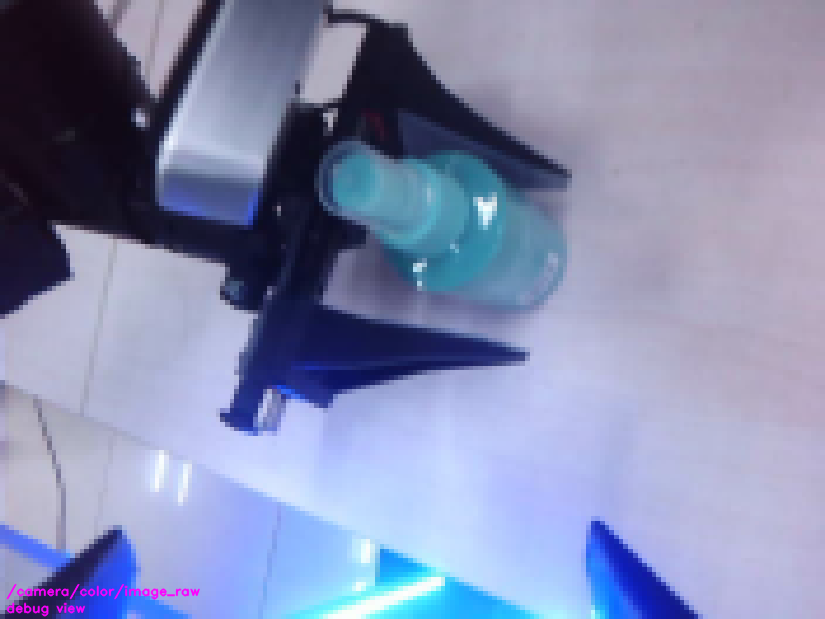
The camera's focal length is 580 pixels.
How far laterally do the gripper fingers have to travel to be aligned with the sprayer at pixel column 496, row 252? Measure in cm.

right: 3.1 centimeters

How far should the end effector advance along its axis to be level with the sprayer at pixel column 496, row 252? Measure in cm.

about 10.3 centimeters

